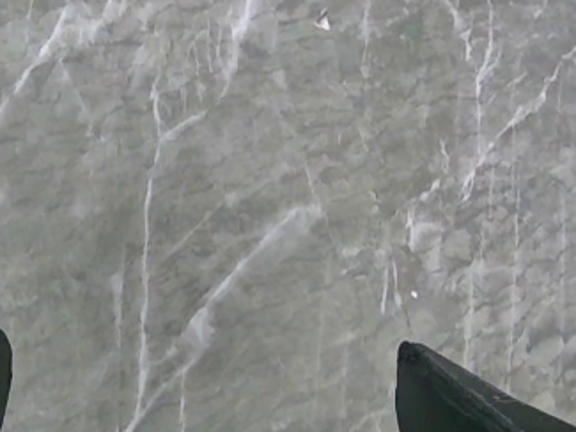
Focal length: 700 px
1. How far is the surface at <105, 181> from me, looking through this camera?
12.8 inches.
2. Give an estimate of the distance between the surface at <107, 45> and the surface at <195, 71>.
1.8 inches.
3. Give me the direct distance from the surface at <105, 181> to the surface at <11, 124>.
2.0 inches.
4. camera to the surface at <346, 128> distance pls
15.3 inches.
